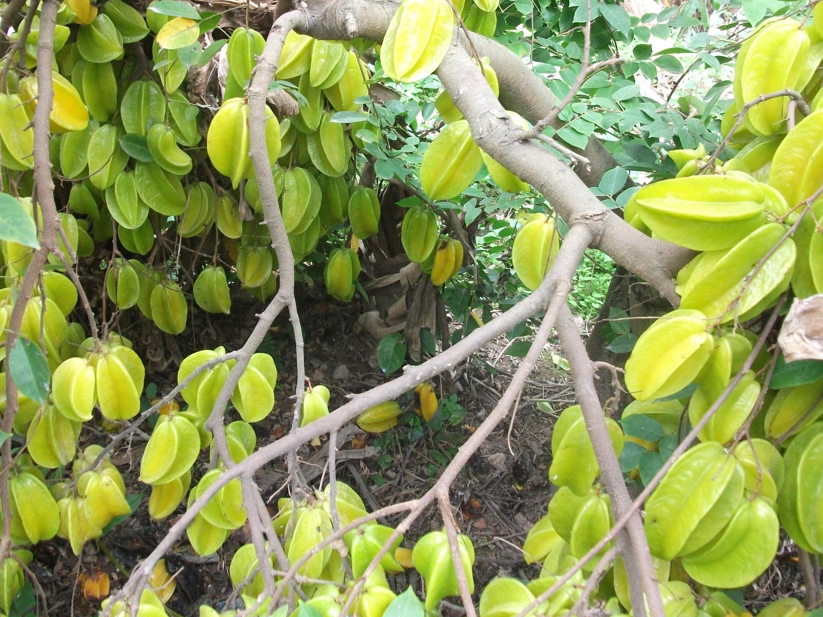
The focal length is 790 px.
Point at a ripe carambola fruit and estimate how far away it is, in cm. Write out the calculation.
Pixel: (701, 210)
Opposite edges: (636, 208), (763, 210)
Span in pixels = √((763 - 636)² + (210 - 208)²) = 127 px
Real span ≈ 9.5 cm
Depth = focal length × real span / span in pixels = 790 × 9.5 / 127 = 59.1 cm
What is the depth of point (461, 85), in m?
0.773
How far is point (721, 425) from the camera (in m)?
0.604
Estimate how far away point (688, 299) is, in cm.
59.7
